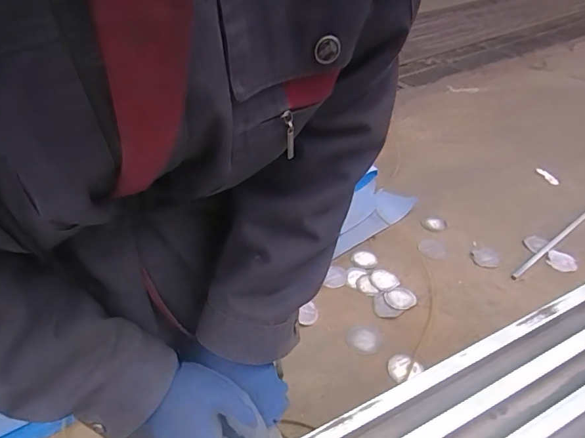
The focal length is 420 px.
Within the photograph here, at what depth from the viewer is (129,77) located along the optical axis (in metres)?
0.167

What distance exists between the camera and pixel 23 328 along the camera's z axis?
312 mm

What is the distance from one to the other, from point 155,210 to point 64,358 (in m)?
0.143

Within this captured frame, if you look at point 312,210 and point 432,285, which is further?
point 432,285

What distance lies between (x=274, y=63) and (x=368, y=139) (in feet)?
0.505

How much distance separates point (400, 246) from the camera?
1.753 m

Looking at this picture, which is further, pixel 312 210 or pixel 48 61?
pixel 312 210

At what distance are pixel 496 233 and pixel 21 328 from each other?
1945 millimetres

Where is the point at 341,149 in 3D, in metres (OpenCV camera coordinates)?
(0.041, -0.061, 0.372)

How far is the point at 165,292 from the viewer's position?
41.3 centimetres

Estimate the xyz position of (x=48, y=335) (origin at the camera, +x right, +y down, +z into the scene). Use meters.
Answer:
(-0.197, 0.094, 0.323)

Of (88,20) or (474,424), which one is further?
(474,424)

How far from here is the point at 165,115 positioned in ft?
0.593

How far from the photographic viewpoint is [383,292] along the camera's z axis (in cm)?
157.7

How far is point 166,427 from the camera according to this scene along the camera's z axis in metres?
0.387

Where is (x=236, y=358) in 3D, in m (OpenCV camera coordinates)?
(-0.055, 0.135, 0.403)

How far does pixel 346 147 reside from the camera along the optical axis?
37.1 centimetres

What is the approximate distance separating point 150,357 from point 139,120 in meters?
0.265

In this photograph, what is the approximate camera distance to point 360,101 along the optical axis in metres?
0.348

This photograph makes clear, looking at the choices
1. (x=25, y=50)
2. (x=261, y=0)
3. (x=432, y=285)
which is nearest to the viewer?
(x=25, y=50)

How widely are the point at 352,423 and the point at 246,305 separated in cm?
23.9

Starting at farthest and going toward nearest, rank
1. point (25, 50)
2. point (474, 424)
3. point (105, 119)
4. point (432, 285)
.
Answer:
point (432, 285)
point (474, 424)
point (105, 119)
point (25, 50)

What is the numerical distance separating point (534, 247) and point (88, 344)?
5.927 feet
